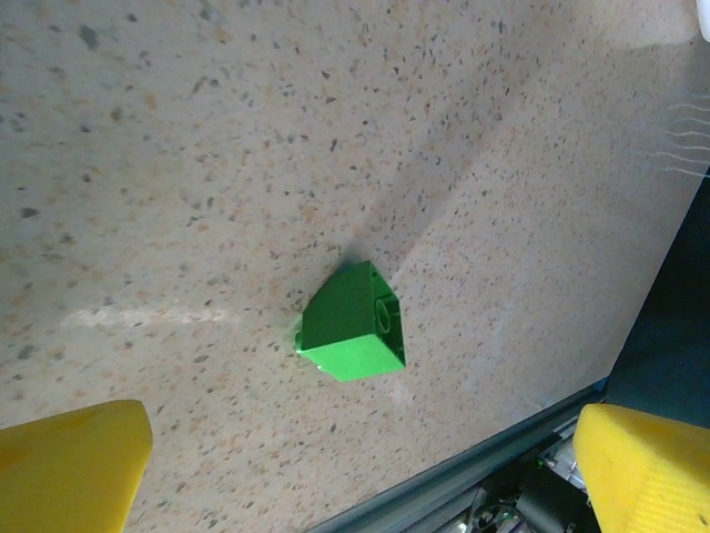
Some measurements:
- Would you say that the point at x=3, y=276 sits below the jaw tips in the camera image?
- no
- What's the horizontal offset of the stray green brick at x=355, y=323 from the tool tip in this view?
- left by 0.2 cm
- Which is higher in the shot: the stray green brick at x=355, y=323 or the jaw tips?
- the stray green brick at x=355, y=323
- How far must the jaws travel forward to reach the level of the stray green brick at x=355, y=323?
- approx. 5.5 cm
